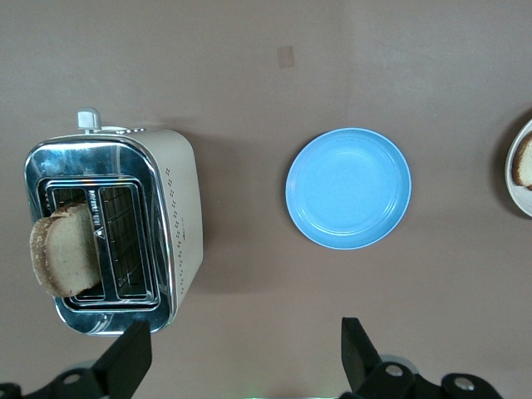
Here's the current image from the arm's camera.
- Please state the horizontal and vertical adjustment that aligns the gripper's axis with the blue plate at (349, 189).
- 14.2 centimetres right; 5.3 centimetres up
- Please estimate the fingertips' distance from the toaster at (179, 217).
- About 27.5 centimetres
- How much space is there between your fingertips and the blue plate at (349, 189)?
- About 39.9 centimetres
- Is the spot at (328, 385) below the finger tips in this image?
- Yes
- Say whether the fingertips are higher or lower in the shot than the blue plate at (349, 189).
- Lower
